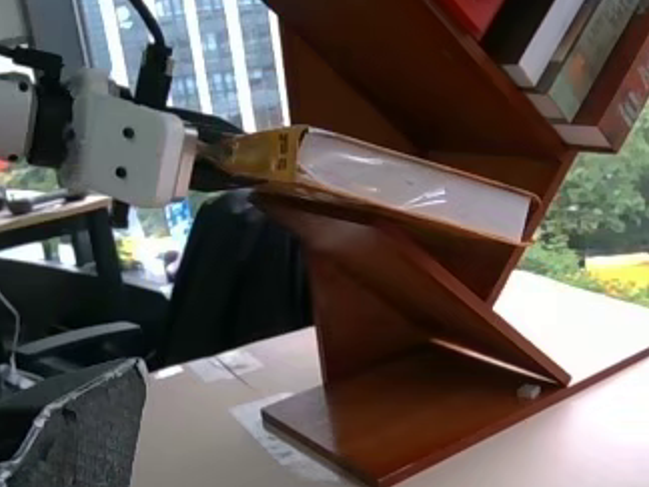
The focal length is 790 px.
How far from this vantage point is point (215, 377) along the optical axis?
0.70 meters

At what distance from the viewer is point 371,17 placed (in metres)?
0.48

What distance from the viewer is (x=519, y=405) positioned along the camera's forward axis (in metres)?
0.52

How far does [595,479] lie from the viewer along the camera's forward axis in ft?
1.45

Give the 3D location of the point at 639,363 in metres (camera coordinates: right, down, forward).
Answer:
(0.236, 0.090, 0.575)

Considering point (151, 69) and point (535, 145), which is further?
point (535, 145)

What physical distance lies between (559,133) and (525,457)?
0.20m

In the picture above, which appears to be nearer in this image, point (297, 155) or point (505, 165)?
point (297, 155)

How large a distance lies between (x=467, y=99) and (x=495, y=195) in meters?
0.10

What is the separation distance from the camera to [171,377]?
28.36 inches

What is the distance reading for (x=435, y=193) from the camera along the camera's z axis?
1.308ft

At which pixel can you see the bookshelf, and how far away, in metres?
[417,353], 0.643 metres

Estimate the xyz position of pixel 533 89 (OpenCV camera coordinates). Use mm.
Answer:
(126, -92, 473)

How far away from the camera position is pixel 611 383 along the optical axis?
1.816 feet

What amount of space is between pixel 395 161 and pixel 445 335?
0.908ft

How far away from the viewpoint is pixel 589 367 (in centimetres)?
55.9

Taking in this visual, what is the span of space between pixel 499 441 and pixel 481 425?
15 mm

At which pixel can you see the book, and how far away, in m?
(385, 183), 0.381 m
